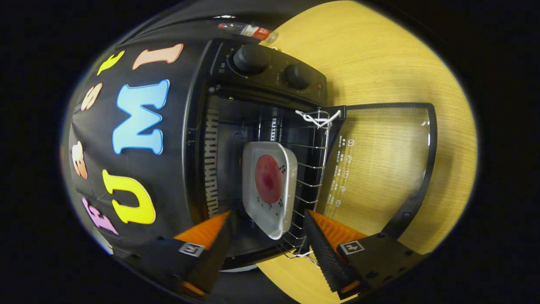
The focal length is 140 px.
Question: Which is the far one, the spot at pixel (310, 98) or the spot at pixel (222, 70)?
Answer: the spot at pixel (310, 98)

Question: Estimate the distance from the camera to the spot at pixel (180, 109). (Unit: millimetres)
Answer: 497 millimeters

Question: Please estimate how far the spot at pixel (213, 68) lies from the spot at pixel (360, 138). (Unit: millimetres)
Answer: 188 millimeters

Question: From the camera, how far is the spot at pixel (360, 138) in millimetres?
Answer: 154 millimeters

